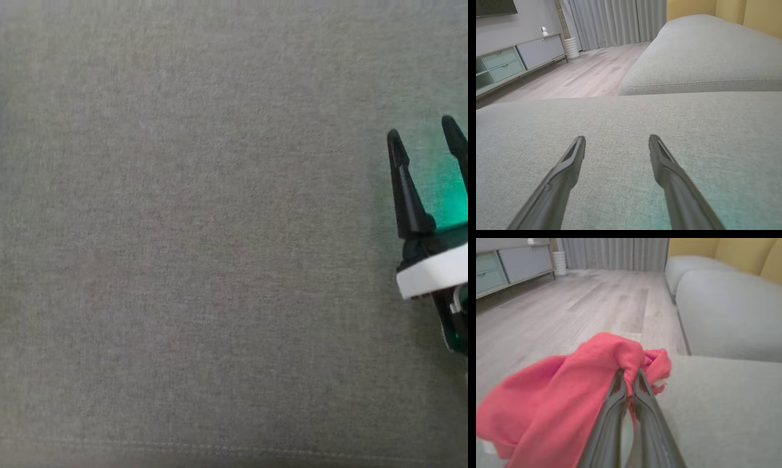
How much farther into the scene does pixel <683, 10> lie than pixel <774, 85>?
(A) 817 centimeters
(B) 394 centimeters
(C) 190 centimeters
(C) 190 centimeters
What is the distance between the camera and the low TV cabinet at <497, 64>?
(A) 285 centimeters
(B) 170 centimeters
(B) 170 centimeters
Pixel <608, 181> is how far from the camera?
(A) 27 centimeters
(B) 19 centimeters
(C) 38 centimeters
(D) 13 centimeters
(D) 13 centimeters
